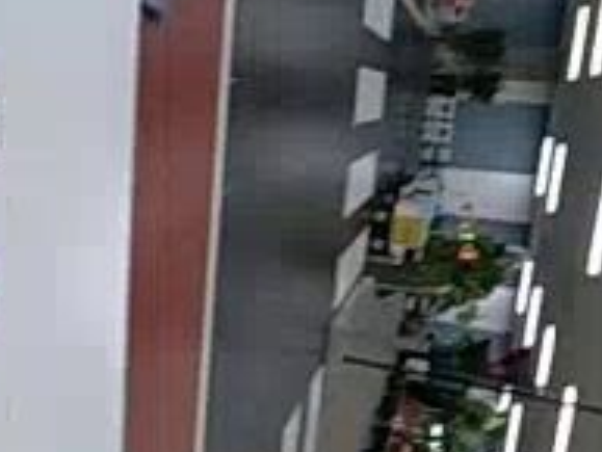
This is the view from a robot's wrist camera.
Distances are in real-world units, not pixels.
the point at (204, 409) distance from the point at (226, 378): 1.2 ft.
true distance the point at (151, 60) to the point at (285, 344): 10.8 ft.
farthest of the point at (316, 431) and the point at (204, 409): The point at (316, 431).
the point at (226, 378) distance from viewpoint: 12.7 ft.
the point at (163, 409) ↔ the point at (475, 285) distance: 22.9 ft.
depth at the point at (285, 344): 17.3 ft.
